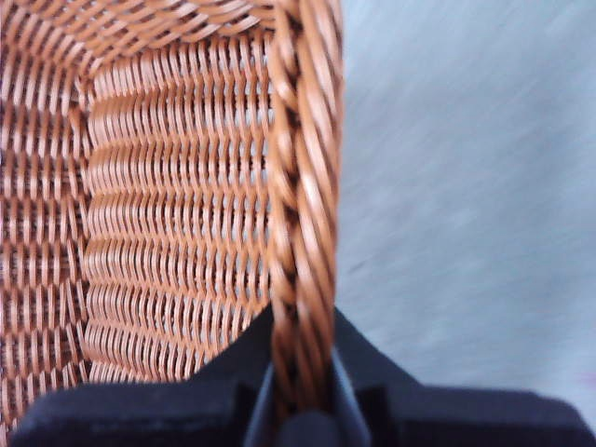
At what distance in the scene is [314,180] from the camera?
0.088 metres

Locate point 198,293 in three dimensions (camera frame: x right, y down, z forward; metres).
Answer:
(-0.050, 0.034, 0.197)

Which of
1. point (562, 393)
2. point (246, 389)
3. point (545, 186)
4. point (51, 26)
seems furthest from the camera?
point (545, 186)

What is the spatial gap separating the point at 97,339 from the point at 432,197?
23.6cm

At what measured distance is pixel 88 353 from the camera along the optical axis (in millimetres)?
235

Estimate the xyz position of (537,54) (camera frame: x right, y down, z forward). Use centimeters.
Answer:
(17.4, -12.6, 31.5)

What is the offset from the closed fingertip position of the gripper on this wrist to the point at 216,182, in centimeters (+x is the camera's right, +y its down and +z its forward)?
(-4.1, -4.5, 6.1)

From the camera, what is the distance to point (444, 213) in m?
0.304

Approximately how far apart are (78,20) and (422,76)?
0.796ft

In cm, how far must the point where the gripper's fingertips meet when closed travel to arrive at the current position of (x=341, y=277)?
18.3

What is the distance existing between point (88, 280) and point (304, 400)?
193 millimetres

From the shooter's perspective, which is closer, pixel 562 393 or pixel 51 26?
pixel 51 26

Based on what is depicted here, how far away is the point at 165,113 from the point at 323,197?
15.1 cm

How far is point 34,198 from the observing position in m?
0.229

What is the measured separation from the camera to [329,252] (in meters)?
0.089

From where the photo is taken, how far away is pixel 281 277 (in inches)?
3.56

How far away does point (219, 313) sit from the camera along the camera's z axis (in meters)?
0.191

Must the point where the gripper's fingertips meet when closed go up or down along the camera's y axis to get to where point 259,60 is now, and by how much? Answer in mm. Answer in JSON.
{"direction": "up", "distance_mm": 98}

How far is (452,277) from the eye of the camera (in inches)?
11.48

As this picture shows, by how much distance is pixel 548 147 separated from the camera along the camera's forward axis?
0.969 feet

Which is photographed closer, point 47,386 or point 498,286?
point 47,386

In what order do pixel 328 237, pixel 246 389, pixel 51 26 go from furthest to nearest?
pixel 51 26 → pixel 328 237 → pixel 246 389

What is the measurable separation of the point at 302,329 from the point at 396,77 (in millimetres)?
299

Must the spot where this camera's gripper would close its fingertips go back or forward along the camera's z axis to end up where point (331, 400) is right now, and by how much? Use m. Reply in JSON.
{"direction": "back", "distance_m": 0.047}

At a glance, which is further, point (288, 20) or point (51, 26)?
point (51, 26)

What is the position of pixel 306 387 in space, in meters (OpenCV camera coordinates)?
(0.000, 0.036, 0.091)

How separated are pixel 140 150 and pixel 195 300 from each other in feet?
0.277
